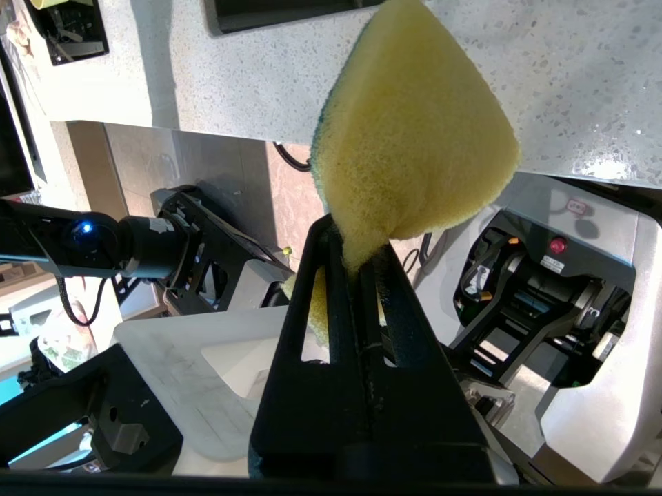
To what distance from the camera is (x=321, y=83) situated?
35.8 centimetres

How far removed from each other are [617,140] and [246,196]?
203.6 cm

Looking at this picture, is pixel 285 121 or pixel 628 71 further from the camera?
pixel 285 121

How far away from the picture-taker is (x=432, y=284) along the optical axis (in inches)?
45.33

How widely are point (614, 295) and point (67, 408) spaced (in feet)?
3.17

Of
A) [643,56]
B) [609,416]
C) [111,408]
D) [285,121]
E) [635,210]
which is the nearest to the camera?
[643,56]

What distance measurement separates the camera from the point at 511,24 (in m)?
0.24

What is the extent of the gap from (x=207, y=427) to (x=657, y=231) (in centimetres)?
81.1

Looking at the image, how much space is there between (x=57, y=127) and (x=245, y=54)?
34.17 inches

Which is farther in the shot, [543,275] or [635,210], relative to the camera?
[543,275]

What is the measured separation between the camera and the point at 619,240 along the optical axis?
2.665 feet

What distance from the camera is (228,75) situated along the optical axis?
0.45m

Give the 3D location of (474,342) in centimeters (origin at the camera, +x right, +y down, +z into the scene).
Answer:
(30.4, 20.2, 96.1)

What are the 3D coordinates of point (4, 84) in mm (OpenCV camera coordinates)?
(-843, -423, 1086)

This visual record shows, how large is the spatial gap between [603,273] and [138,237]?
2.678 feet

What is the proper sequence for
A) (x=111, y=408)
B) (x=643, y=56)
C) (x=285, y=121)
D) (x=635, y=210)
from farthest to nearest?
(x=635, y=210), (x=285, y=121), (x=111, y=408), (x=643, y=56)

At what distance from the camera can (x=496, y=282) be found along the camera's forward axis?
3.416 ft

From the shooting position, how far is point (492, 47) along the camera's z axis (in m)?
0.25

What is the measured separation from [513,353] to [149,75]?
0.81m

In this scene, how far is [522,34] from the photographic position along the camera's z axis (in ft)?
0.79

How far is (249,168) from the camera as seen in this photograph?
210.0 cm

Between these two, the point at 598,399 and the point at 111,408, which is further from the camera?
the point at 598,399

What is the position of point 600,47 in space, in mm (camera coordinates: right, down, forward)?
(129, -96, 218)
